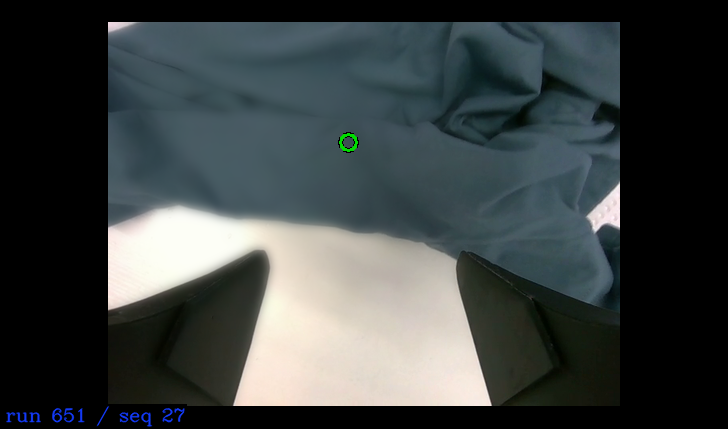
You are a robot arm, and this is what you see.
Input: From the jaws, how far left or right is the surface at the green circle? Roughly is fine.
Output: left 11 mm
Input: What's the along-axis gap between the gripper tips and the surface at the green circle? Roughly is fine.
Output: 129 mm
